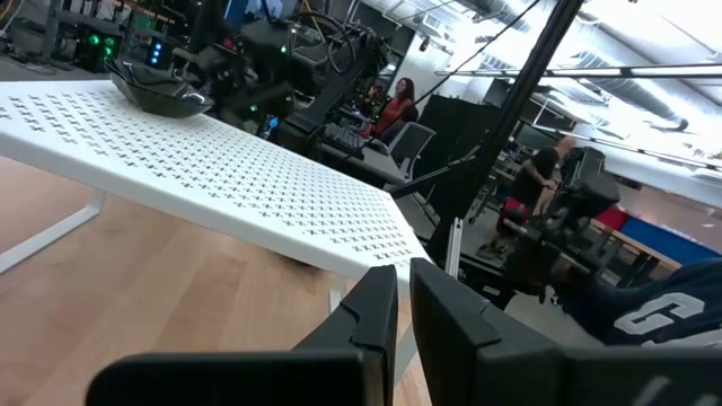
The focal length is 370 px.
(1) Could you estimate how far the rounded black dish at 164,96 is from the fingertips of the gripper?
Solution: 300 mm
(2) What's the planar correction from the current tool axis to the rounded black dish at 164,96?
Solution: left 186 mm, up 38 mm
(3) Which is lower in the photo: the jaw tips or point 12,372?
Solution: point 12,372
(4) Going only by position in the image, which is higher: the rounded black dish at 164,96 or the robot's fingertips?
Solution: the rounded black dish at 164,96
